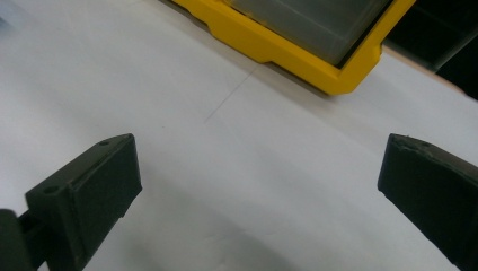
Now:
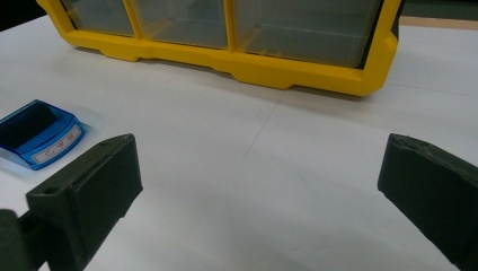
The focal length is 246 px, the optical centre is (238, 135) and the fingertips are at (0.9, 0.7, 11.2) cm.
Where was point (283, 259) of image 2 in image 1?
[230, 237]
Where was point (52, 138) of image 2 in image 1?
out of view
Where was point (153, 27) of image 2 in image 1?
out of view
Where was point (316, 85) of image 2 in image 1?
[292, 69]
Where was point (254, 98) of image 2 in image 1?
[226, 61]
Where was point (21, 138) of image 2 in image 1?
out of view
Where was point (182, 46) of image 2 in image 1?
out of view
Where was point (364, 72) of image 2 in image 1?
[342, 73]
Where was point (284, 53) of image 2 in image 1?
[270, 24]
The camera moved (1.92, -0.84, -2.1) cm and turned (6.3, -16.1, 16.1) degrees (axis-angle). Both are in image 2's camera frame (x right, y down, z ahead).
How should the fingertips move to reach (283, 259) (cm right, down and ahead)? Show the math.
In image 1: (230, 237)
Lens distortion: small
Corrected for the turn = (230, 237) rotated by (-6.3, 16.1, -16.1) degrees = (338, 264)
Disparity in x = 338 - 283 = 55 px
Pixels from centre = 338 - 238 = 100 px
Depth = (focal length * move right - pixels from centre * move ahead) / disparity = (246 * 1.92 - 100 * (-2.1)) / 55 = (472.32 - (-210)) / 55 = 682.32 / 55 = 12.4 cm
Right of the camera = (x - centre x) * depth / focal length = (283 - 238) * 12.4 / 246 = 2.3 cm
Down from the camera = (y - centre y) * depth / focal length = (259 - 135) * 12.4 / 246 = 6.3 cm
From the fingertips = (right, down, depth) - fingertips = (2.3, 6.3, 12.4) - (0.9, 0.7, 11.2) = (1.4, 5.6, 1.2) cm
Between the fingers? no
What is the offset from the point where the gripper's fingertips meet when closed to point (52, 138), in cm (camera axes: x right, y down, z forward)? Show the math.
In image 1: out of view, so can't triangulate
Depth: about 17.9 cm
Right of the camera: about -13.7 cm
Down from the camera: about 0.3 cm
From the fingertips = (right, down, depth) - fingertips = (-13.7, 0.3, 17.9) - (0.9, 0.7, 11.2) = (-14.6, -0.4, 6.7) cm
Between the fingers? no
